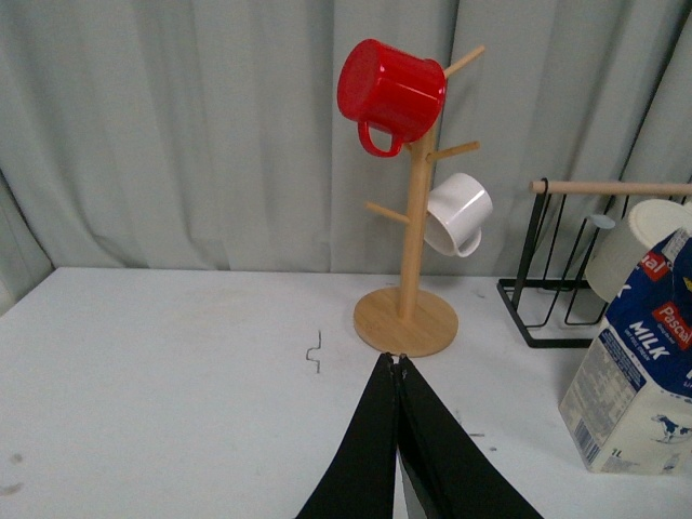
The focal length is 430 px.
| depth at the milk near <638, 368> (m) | 0.317 |
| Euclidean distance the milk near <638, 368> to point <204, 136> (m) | 0.481 |
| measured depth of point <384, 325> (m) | 0.505 |
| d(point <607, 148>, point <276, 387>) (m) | 0.456 |
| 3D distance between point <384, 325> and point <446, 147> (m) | 0.216 |
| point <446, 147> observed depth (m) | 0.488 |
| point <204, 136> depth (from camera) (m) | 0.502 |
